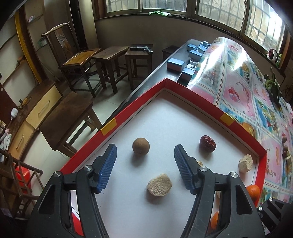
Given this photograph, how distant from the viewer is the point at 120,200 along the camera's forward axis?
10.6 cm

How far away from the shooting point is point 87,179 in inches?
2.52

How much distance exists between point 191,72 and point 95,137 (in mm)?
252

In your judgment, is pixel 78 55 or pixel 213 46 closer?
pixel 213 46

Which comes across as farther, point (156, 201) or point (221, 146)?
point (221, 146)

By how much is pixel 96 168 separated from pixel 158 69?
0.891ft

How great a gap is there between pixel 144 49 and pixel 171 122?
1048 mm

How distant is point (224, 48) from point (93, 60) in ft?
4.145

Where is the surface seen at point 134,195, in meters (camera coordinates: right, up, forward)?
(-0.012, -0.089, 0.112)

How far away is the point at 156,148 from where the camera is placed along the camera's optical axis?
0.480 ft

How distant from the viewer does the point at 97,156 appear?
137 mm

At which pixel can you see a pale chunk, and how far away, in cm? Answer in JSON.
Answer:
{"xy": [159, 184], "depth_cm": 10.6}

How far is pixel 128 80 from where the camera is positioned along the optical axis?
4.626ft

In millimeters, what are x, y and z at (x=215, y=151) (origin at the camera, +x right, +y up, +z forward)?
(108, -49, 145)

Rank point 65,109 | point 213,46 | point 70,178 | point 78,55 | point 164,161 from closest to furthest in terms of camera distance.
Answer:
point 70,178
point 164,161
point 213,46
point 65,109
point 78,55

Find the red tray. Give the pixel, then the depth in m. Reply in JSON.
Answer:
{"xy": [139, 108], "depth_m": 0.175}

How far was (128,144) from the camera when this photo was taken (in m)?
0.148

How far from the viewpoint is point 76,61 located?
94.4 centimetres

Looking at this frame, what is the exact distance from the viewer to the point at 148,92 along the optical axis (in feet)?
0.567
